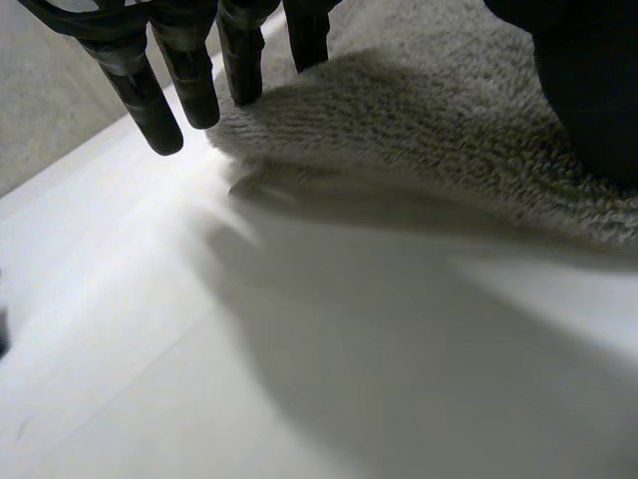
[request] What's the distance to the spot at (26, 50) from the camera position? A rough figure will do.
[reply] 50 centimeters
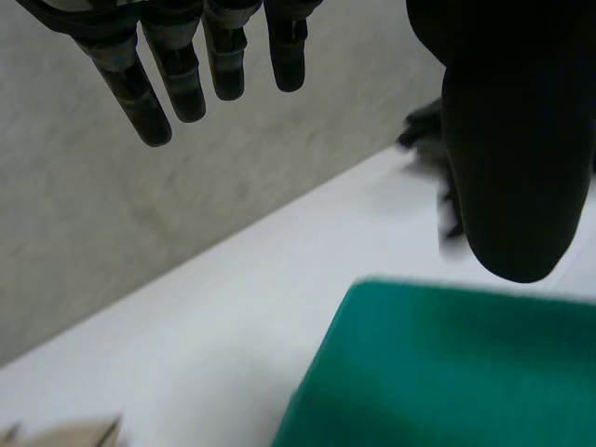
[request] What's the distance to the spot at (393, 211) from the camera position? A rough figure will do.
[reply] 53 centimeters
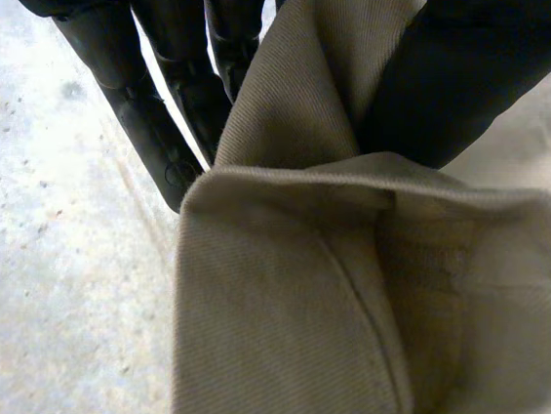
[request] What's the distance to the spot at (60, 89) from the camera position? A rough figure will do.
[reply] 80 centimeters
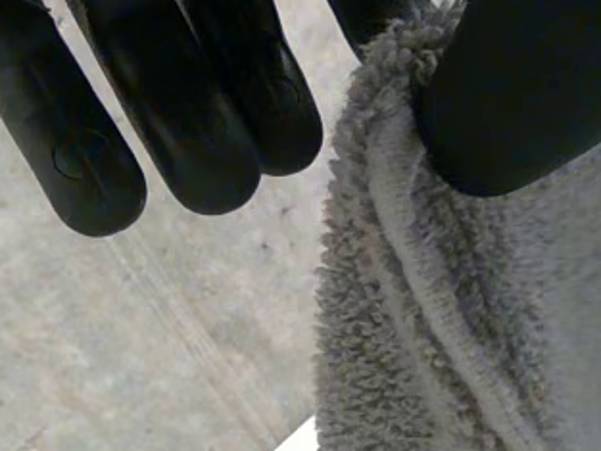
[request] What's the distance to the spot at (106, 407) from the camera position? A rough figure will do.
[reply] 62 centimeters
